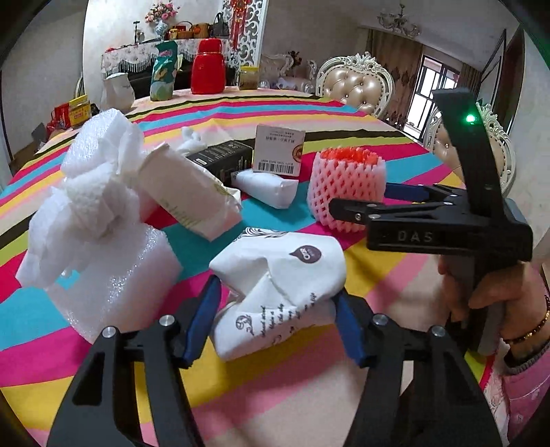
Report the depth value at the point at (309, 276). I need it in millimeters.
96 millimeters
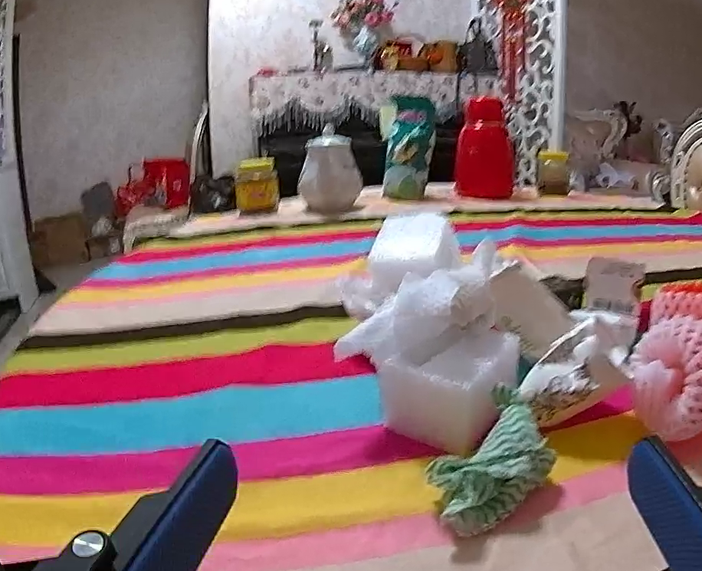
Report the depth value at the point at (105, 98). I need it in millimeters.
3352 millimeters
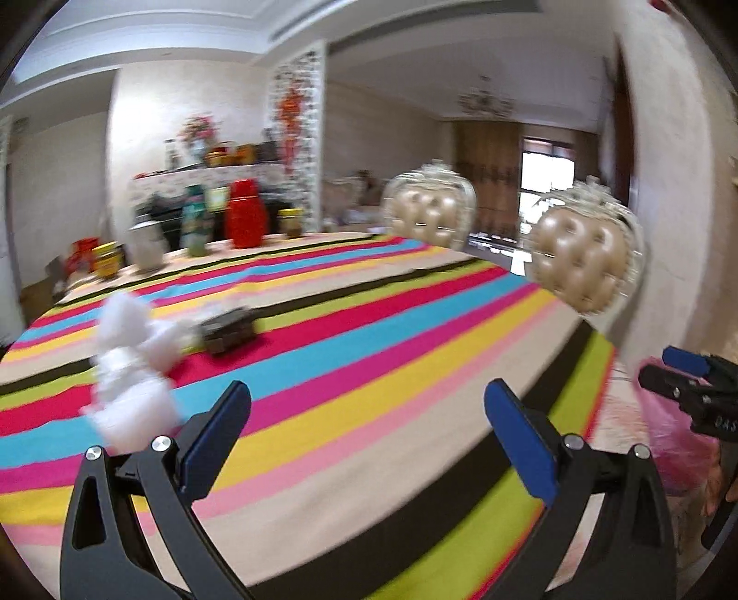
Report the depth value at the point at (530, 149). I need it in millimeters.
4156 millimeters
